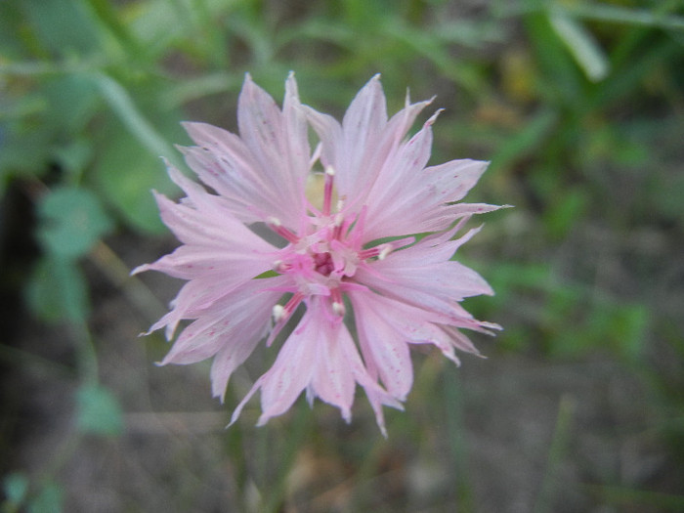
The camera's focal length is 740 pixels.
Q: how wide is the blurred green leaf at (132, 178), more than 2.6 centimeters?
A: No.
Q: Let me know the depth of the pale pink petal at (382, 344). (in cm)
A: 8.2 centimeters.
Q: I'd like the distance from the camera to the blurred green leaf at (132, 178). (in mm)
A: 124 millimeters.
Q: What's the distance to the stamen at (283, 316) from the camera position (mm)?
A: 81 millimeters.
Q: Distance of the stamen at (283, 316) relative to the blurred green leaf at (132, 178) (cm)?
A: 5.5 centimeters.
